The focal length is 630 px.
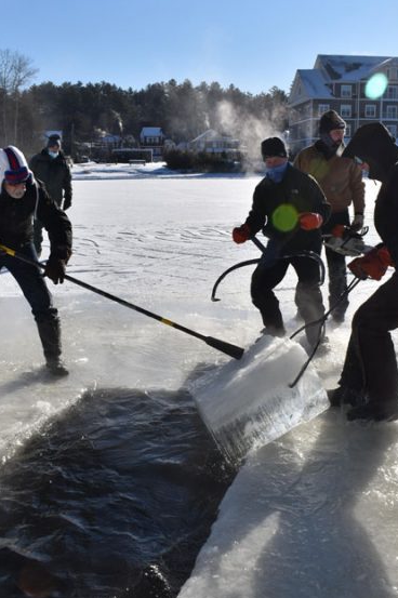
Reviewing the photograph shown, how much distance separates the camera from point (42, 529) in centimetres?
292

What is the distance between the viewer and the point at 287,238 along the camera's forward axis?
5050mm

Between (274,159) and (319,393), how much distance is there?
83.9 inches

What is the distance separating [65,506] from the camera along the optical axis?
3.11 metres

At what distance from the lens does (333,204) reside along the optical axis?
605 cm

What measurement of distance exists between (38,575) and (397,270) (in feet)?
8.34

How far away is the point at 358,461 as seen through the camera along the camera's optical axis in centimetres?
340

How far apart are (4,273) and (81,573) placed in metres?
6.71

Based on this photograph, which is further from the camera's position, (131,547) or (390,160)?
(390,160)

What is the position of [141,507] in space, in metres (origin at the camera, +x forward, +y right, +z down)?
(3.11, -0.29, 1.04)

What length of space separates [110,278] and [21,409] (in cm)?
445

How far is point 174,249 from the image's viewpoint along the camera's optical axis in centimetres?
1115

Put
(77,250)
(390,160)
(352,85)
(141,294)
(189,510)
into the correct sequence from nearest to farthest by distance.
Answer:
(189,510) < (390,160) < (141,294) < (77,250) < (352,85)

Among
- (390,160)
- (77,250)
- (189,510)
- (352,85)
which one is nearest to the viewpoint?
(189,510)

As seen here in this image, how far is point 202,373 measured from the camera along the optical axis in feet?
16.1

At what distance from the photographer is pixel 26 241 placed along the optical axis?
4885mm

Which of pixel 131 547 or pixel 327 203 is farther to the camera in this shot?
pixel 327 203

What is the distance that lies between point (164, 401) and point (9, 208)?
179 centimetres

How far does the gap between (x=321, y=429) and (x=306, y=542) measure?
1.24 m

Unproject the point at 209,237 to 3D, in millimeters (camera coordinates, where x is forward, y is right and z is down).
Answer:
(12688, 210, -1242)

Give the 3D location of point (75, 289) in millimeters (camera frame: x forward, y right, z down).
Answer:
(7855, -1537, -120)

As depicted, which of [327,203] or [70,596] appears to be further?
[327,203]

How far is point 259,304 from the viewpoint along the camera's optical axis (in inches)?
205
